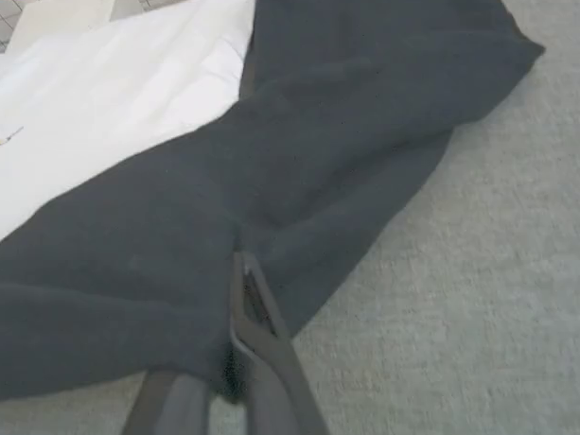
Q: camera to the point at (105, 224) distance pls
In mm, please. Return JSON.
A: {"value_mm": 163}
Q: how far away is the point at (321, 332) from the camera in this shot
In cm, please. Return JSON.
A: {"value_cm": 17.0}
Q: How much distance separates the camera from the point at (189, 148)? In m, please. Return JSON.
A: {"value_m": 0.188}
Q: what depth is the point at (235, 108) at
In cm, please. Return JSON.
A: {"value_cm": 19.7}
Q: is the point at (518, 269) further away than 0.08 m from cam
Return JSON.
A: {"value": true}
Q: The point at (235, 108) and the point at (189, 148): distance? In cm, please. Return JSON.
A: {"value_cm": 2.7}
